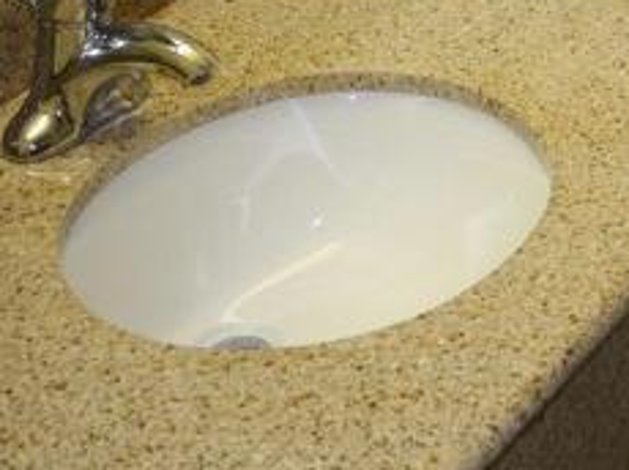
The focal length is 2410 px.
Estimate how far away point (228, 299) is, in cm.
180.6
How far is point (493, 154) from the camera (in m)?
1.820
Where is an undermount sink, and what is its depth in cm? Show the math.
Pixel: (304, 222)
Endpoints: (64, 271), (545, 173)
Apparent span = sqrt((545 - 64)^2 + (271 - 173)^2) = 491 px
Physical span ≈ 37.3 cm
Distance from the camera = focal length * physical span / apparent span = 2410 * 37.3 / 491 = 183.1 cm
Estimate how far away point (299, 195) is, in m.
1.867
